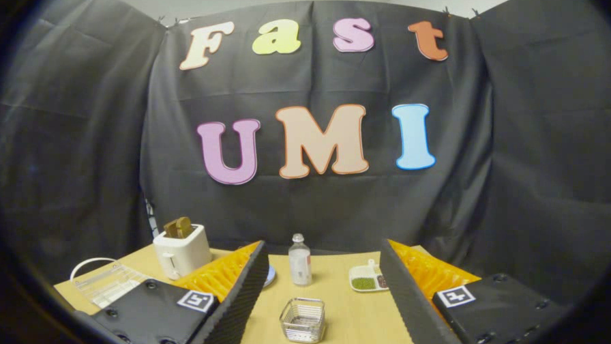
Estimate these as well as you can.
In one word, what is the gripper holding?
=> Nothing
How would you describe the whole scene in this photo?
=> A wooden table stands in front of a black fabric backdrop decorated with large colourful letters. On the table are a white toaster with bread in it, a clear bottle, a small wire basket and a white dish with food in it. Two black and orange gripper fingers reach in from the lower left and right.
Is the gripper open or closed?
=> The gripper is open.
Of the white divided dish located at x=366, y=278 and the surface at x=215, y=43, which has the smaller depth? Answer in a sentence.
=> Of the two, the white divided dish located at x=366, y=278 and the surface at x=215, y=43, the one nearest the camera is the white divided dish located at x=366, y=278.
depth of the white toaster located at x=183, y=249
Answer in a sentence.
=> The white toaster located at x=183, y=249 is at a depth of 21.3 inches.
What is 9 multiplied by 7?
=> Sixty-three
